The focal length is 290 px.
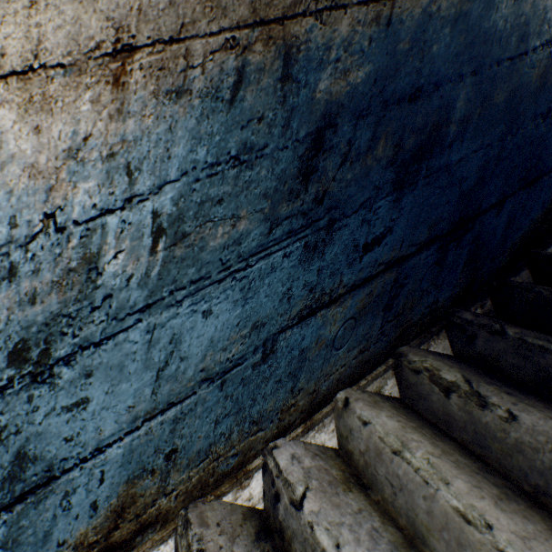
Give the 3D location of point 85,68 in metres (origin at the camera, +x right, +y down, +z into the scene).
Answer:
(-0.38, -0.42, 0.58)

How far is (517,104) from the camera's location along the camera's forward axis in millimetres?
1184

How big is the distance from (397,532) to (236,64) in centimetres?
125

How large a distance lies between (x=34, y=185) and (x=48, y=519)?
32.2 inches

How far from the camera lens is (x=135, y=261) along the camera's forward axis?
2.29ft

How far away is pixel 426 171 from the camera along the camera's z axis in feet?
3.43

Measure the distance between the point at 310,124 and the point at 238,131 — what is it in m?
0.22

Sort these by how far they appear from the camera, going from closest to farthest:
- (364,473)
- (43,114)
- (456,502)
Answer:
(43,114), (456,502), (364,473)

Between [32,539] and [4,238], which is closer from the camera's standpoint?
[4,238]

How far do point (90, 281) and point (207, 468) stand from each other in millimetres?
674

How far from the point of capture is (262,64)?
2.37 feet

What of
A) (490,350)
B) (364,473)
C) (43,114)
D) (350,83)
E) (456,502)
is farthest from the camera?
(490,350)

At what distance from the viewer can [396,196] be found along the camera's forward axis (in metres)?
1.01

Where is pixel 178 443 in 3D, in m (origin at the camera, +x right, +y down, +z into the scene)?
(-0.28, 0.49, 0.85)

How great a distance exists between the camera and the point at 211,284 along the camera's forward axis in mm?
790

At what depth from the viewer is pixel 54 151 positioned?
0.59m

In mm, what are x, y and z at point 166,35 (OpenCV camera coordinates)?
(-237, -521, 626)

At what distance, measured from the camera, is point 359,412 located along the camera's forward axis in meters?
0.99

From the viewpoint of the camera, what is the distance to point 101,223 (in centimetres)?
65

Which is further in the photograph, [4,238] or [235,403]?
[235,403]

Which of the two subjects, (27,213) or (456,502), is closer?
(27,213)

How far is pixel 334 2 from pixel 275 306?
848 millimetres

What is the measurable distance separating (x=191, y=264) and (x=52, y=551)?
827mm
